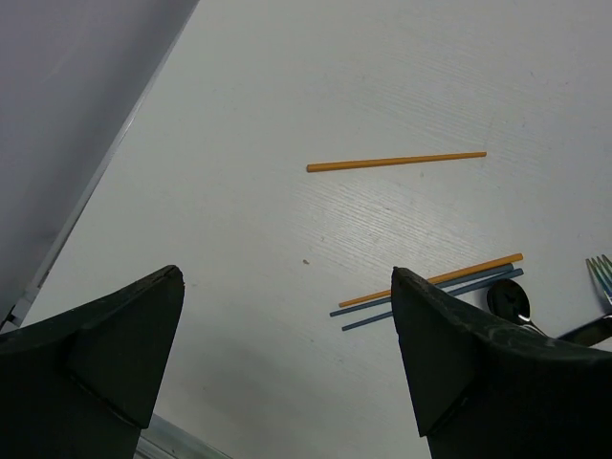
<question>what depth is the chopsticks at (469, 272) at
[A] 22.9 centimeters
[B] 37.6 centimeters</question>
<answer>B</answer>
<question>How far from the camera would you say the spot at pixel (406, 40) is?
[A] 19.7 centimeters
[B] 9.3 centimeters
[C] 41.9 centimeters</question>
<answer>C</answer>
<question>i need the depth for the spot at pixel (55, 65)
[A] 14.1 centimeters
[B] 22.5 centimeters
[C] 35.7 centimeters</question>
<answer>C</answer>
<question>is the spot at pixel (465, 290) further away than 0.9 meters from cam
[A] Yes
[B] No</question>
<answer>B</answer>
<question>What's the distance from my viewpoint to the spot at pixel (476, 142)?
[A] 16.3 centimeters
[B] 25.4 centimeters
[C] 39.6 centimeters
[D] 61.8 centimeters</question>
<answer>C</answer>
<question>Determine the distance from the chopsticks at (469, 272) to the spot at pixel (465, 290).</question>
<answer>1.9 centimeters</answer>
